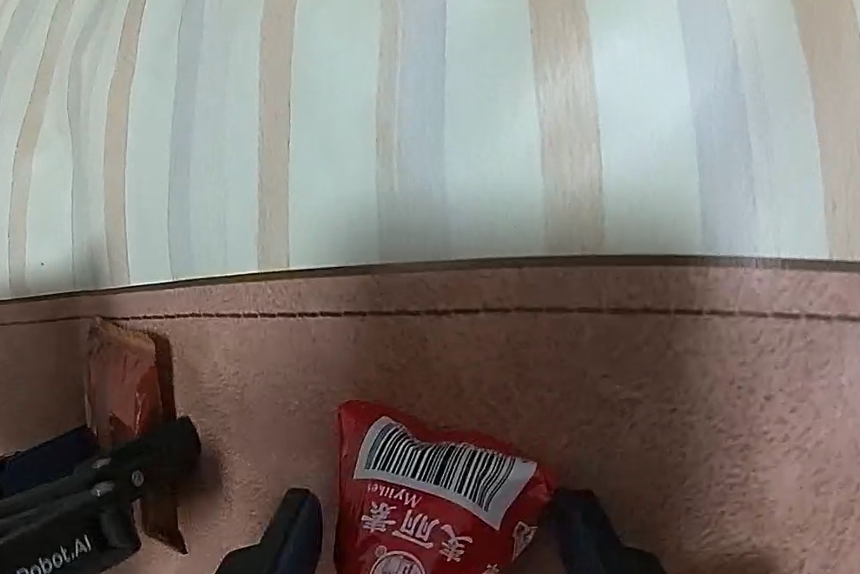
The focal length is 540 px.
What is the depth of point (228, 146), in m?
0.149
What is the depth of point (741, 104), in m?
0.096
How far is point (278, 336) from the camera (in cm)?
13.8
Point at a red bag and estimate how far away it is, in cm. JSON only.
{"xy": [439, 512], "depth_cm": 10.3}
